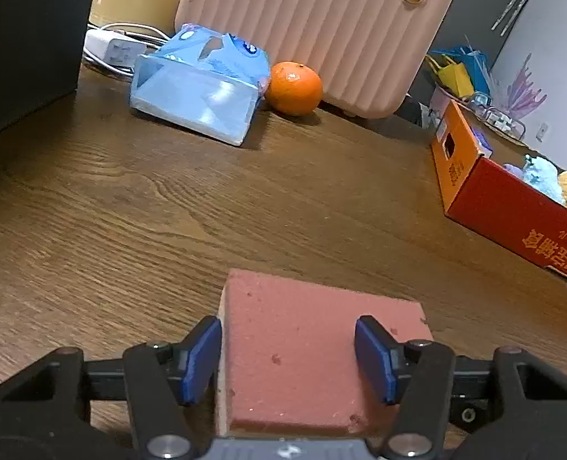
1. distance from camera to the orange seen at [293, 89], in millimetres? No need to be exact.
approximately 405 millimeters
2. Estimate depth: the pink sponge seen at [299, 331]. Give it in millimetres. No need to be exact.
approximately 150 millimeters
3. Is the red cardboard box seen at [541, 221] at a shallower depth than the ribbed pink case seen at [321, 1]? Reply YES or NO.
YES
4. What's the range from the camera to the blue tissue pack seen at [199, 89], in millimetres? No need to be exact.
approximately 306 millimeters
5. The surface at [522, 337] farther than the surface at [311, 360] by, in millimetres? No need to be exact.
approximately 126 millimeters
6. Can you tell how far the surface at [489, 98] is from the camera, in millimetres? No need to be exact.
approximately 2120 millimeters
